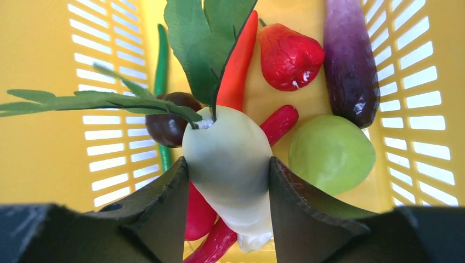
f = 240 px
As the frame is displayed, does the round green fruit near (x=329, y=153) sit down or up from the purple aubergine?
down
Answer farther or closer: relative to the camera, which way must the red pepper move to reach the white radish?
closer
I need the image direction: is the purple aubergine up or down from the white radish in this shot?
up
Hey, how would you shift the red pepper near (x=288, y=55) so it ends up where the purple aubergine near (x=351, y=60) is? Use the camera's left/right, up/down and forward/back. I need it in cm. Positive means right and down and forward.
[+5.7, +0.5, -0.1]
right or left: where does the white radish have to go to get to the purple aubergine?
right
